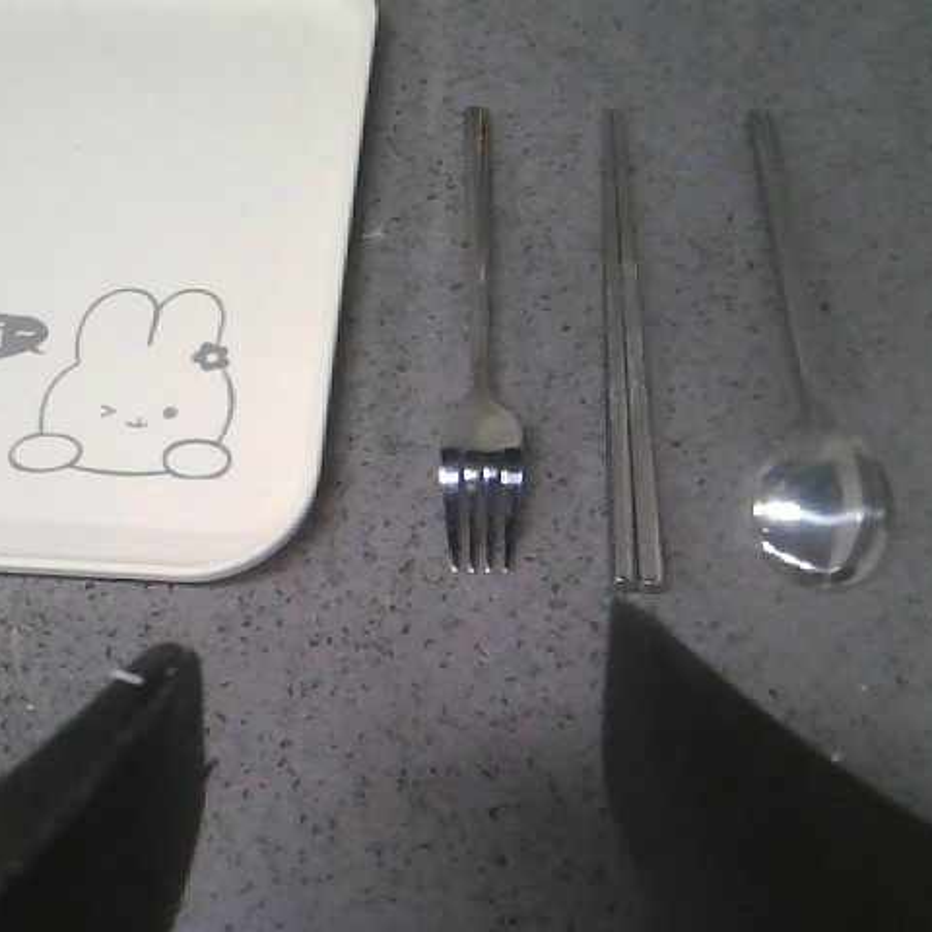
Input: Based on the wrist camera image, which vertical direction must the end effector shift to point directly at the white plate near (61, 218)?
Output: Up
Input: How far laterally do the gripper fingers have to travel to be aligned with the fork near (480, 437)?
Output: 2.3 centimeters to the right
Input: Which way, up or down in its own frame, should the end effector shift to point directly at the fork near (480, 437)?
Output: Down
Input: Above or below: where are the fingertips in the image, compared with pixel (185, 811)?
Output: Above
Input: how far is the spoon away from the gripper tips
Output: Approx. 19.8 centimeters
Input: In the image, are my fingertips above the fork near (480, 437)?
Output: No
